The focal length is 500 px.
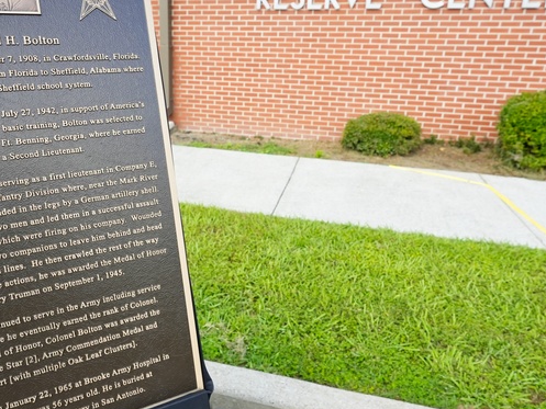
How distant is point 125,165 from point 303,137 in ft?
19.8

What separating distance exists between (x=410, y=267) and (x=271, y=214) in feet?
4.40

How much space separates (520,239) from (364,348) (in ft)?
7.01

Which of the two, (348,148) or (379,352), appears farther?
(348,148)

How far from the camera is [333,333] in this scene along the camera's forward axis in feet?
9.13

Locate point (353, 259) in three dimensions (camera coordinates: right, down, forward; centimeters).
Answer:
(54, 38, 361)

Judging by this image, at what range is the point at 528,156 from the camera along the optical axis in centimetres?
601

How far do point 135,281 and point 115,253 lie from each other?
4.1 inches

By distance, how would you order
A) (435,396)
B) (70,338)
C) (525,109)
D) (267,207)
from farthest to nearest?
(525,109), (267,207), (435,396), (70,338)

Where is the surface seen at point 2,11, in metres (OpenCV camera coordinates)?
(-0.71, -0.51, 1.22)

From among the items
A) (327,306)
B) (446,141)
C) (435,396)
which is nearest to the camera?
(435,396)

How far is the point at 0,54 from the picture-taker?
123 cm

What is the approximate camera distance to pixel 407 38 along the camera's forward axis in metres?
6.61

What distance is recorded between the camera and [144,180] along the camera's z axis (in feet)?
4.88

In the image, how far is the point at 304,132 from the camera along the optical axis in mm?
7330

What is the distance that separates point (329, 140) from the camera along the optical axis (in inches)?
287

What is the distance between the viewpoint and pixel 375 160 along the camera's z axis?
21.2ft

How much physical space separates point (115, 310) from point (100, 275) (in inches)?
4.6

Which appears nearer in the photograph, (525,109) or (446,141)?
(525,109)

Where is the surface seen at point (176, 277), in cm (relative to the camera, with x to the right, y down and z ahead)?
(-31, 23, 155)

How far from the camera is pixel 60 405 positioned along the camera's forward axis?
134cm

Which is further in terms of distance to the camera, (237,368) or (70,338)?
(237,368)

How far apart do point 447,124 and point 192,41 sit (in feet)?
12.2
